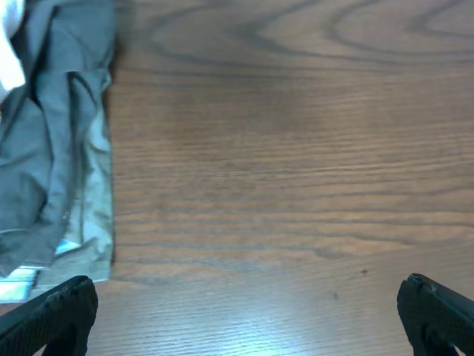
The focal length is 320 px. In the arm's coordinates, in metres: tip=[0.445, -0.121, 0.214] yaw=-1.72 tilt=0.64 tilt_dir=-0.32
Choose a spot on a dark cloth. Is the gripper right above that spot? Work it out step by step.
Dark cloth: at (2, 207)
Going straight down, the gripper lands at: (219, 251)
Gap right in the picture ≈ -0.147 m
Gap up in the picture ≈ 0.031 m
Picture right, in the arm's axes = (cos(yaw), sin(yaw)) = (cos(-1.72), sin(-1.72)) = (-0.149, -0.989)
Picture up, in the arm's axes = (-sin(yaw), cos(yaw)) = (0.989, -0.149)
Move = gap right × picture right + gap up × picture up = -0.147 × (-0.149, -0.989) + 0.031 × (0.989, -0.149) = (0.053, 0.141) m
Target = tip + move = (0.445, -0.121) + (0.053, 0.141) = (0.498, 0.020) m
Distance to move = √(0.053² + 0.141²) = 0.151 m
Lined up (within 0.02 m)? 0.151 ≥ 0.02, so no
